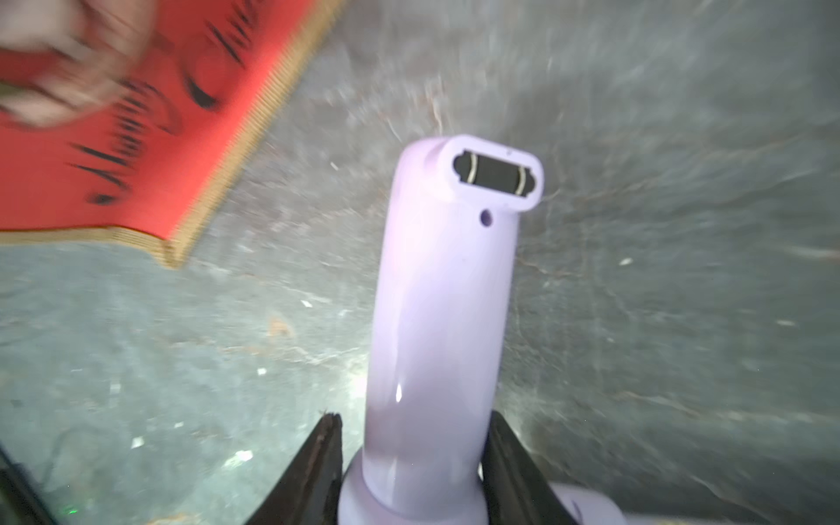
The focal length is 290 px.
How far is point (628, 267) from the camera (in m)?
0.109
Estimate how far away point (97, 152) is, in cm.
13.5
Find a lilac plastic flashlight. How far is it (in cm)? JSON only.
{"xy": [468, 183], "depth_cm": 6.4}
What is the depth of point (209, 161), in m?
0.176
